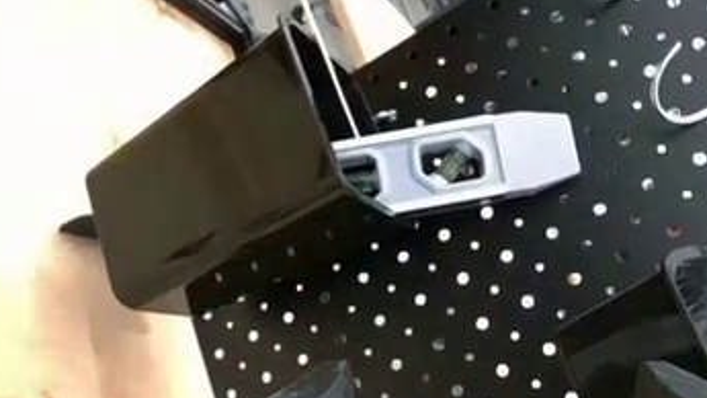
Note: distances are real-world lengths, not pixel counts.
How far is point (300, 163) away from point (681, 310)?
16.6cm

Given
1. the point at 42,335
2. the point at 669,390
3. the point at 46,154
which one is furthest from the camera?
the point at 46,154

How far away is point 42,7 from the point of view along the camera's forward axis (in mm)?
495

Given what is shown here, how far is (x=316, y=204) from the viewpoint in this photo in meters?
0.284

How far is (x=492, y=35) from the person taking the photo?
351mm

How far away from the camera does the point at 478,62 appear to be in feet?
1.157

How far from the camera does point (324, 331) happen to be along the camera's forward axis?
364 mm

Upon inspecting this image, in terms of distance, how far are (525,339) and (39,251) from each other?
26.3cm

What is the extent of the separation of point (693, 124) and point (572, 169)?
0.058 m

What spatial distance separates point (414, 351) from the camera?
33.5 cm

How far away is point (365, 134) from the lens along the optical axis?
1.183 ft

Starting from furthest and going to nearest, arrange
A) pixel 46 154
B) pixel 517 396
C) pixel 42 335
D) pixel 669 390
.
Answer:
pixel 46 154 → pixel 42 335 → pixel 517 396 → pixel 669 390

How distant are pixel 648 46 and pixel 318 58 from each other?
159 millimetres

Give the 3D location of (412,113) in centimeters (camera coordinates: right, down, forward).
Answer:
(3.3, -4.6, 36.8)

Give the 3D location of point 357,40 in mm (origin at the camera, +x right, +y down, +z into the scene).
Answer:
(13, -303, 1322)

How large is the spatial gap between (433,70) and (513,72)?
0.152ft

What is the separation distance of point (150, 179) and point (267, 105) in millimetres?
73

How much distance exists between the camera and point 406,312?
34.2cm

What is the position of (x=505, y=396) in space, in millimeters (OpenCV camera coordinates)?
(73, 95, 307)

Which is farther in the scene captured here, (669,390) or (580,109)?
(580,109)

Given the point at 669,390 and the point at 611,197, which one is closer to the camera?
the point at 669,390

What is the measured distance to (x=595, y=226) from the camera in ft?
1.001
